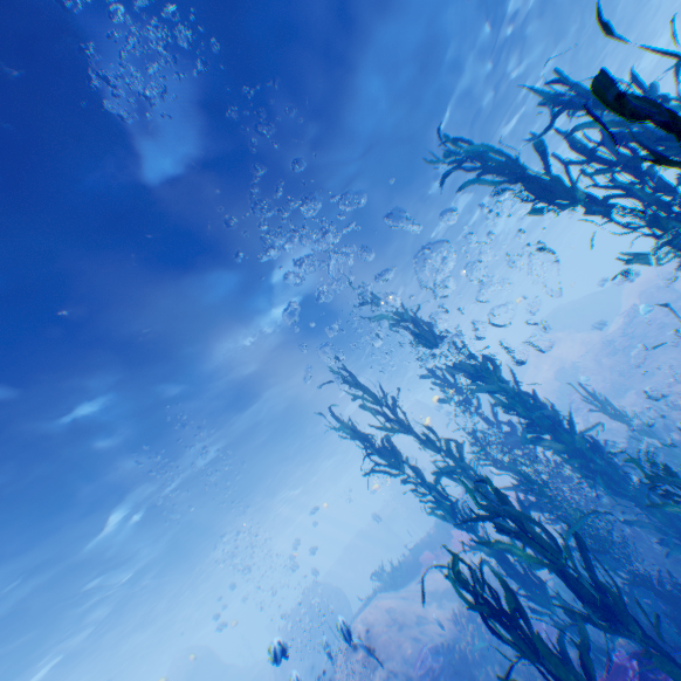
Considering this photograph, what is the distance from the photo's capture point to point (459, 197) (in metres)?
18.6

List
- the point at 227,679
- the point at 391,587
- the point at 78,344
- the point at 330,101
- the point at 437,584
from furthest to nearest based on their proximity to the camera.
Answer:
the point at 227,679 > the point at 391,587 > the point at 437,584 > the point at 330,101 > the point at 78,344

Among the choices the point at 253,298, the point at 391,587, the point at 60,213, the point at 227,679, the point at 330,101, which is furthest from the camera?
the point at 227,679

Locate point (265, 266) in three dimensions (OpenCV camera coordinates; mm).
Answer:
(-2289, -2239, 11390)

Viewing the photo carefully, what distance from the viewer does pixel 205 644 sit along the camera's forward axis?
34629 mm

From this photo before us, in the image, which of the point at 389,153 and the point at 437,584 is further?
the point at 437,584

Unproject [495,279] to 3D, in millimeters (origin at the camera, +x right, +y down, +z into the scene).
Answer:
(16147, -6365, 39266)

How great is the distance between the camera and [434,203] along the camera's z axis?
17040 mm

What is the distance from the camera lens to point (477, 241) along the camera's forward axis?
25.9 m

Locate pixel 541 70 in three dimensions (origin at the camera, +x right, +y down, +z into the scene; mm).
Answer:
(8502, -11416, 16206)

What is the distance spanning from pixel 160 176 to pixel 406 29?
7161 mm

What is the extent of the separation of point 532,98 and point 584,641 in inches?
810

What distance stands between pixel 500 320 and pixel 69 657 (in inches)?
2692

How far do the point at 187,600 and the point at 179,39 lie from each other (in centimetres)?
4136

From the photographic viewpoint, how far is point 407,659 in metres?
11.5

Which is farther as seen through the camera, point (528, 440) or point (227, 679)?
point (227, 679)

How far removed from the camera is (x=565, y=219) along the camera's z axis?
46.9 meters

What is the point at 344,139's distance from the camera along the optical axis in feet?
34.1

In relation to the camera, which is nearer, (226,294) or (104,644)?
(226,294)

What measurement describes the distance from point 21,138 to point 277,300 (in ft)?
26.4

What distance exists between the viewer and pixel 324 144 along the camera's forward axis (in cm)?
998

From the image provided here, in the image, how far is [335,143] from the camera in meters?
10.2

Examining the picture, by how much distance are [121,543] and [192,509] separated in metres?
3.95
